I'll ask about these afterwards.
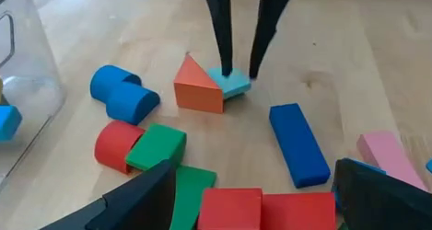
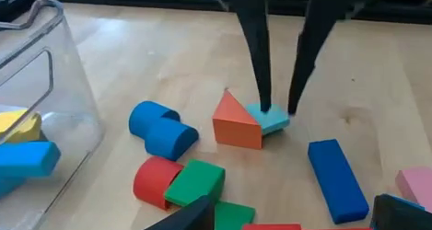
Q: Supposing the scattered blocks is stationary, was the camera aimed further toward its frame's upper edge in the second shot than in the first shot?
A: yes
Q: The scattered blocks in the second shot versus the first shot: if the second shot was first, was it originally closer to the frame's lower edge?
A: yes
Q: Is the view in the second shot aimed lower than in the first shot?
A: no
